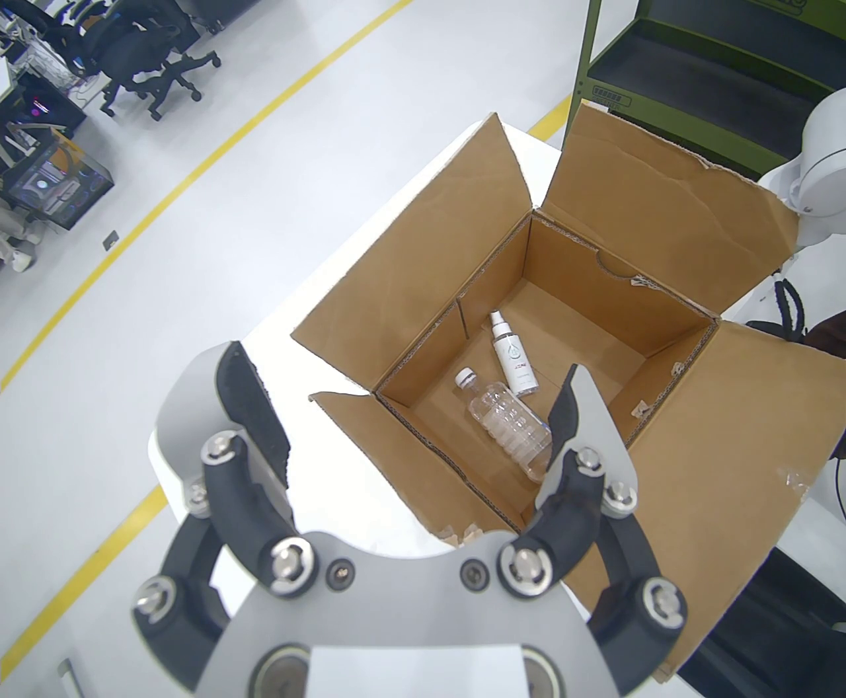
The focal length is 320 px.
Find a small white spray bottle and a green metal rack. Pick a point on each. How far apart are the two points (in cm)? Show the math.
Small white spray bottle: pixel (513, 356), depth ~ 46.0 cm
Green metal rack: pixel (701, 80), depth ~ 76.2 cm
Gap across the image ~ 98.9 cm
Depth gap = 76.2 - 46.0 = 30.2 cm
Straight-line distance = sqrt(gap across the image**2 + depth gap**2) = sqrt(98.9**2 + 30.2**2) = 103.4 cm
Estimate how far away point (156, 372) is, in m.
1.46
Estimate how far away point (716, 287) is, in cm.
29.7
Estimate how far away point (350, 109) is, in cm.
170.5
